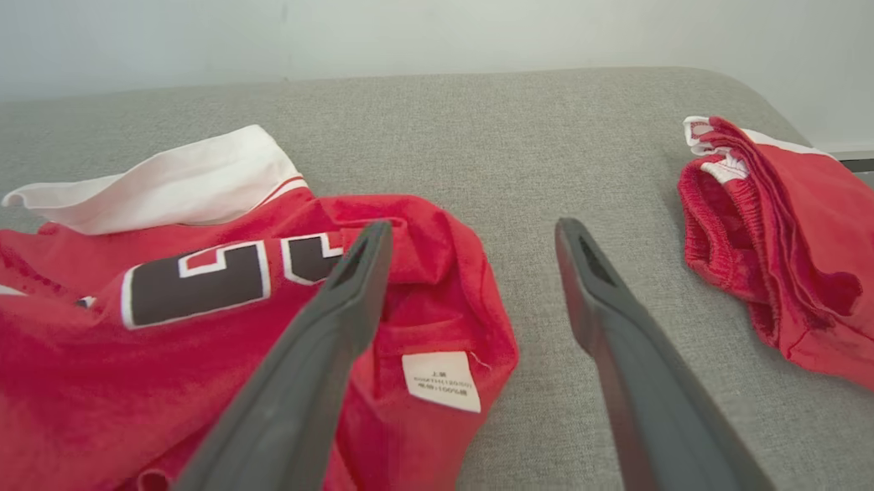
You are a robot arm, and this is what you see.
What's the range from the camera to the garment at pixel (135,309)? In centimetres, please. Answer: 13.0 cm.
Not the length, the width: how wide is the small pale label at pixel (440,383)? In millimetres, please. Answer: 25 mm.
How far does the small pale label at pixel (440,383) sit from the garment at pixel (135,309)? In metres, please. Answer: 0.105 m.
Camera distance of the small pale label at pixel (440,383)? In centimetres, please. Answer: 15.6 cm.
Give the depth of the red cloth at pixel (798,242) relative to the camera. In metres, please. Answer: 0.199 m.
